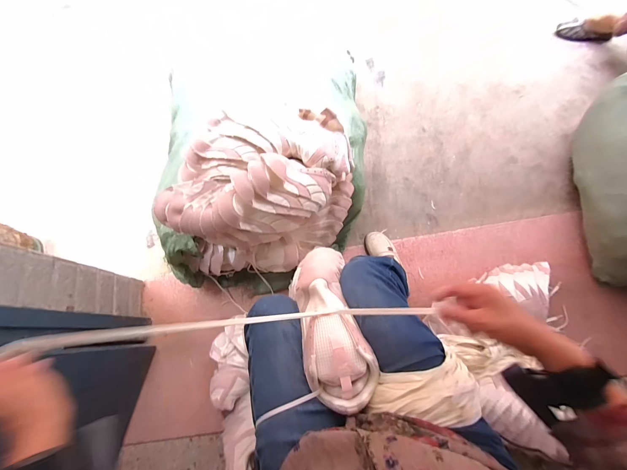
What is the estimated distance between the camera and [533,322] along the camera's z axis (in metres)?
0.309

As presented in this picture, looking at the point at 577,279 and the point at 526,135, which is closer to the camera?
the point at 577,279

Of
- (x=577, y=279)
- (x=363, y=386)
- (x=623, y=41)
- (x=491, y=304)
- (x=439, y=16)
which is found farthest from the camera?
(x=439, y=16)

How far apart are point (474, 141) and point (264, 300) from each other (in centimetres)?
109.8

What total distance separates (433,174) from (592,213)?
491 millimetres

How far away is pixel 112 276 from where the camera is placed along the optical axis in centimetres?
85.4

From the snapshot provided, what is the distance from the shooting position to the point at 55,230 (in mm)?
1221

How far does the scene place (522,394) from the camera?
32.3cm

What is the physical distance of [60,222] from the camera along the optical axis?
1.253 m

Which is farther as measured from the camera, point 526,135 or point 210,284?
point 526,135

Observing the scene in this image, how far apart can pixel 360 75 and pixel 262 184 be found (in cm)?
106.1

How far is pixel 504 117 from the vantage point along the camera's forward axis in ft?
3.917

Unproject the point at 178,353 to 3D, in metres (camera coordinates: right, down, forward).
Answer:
(-0.437, 0.383, 0.899)

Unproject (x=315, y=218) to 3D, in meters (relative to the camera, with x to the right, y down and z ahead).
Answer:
(0.007, -0.046, 0.786)

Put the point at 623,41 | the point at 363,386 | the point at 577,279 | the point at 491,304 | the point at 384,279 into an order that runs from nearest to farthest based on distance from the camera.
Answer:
the point at 491,304
the point at 363,386
the point at 384,279
the point at 577,279
the point at 623,41

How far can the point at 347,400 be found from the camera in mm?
421

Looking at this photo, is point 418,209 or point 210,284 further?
point 418,209

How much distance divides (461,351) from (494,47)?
160.9cm

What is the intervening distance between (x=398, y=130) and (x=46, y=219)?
1592mm

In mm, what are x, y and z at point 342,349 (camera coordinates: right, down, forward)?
(45, 176, 425)

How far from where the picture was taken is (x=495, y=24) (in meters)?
1.510

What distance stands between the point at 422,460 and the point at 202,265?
0.737 meters

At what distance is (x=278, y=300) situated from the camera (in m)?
0.525
